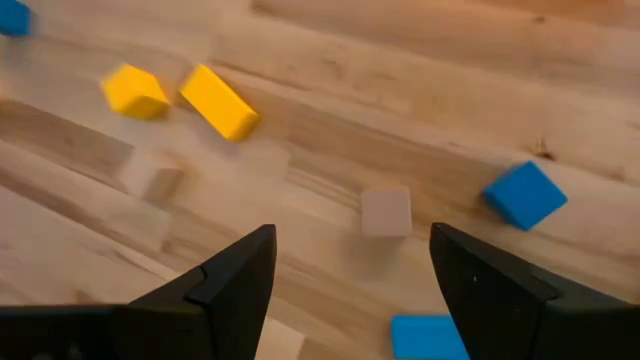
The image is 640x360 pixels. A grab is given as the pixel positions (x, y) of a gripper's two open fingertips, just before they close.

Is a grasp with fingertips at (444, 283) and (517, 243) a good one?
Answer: No

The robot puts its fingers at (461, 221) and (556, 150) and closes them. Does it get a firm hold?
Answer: Yes

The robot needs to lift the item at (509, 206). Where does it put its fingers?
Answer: [[481, 220], [551, 169]]

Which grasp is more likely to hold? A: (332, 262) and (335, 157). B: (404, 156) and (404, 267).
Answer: B

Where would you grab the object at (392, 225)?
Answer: [[347, 214], [427, 209]]

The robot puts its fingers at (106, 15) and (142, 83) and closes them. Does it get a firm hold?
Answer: No

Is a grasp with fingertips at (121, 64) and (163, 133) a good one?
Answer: Yes

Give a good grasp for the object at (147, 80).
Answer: [[116, 125], [174, 72]]

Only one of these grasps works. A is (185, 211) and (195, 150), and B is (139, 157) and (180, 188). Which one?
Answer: B

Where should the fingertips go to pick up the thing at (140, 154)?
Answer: [[155, 204], [165, 145]]

